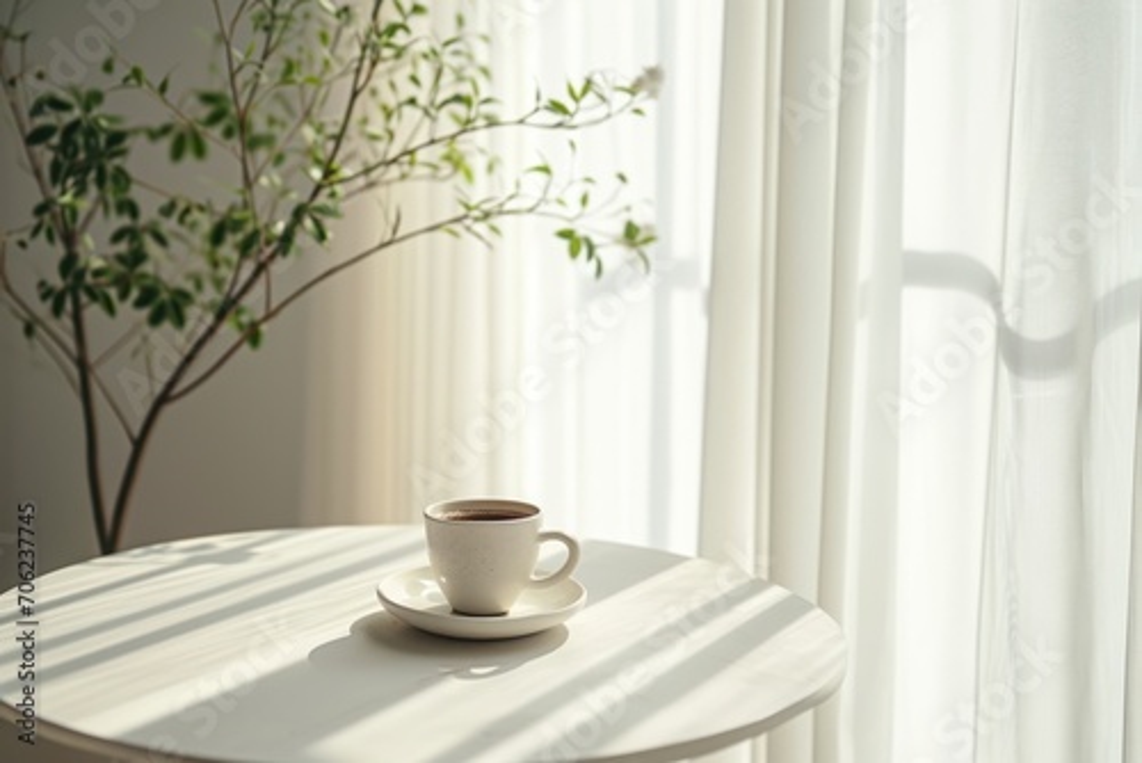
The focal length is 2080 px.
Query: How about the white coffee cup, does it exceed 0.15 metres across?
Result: No
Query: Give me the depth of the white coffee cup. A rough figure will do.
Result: Around 1.4 metres
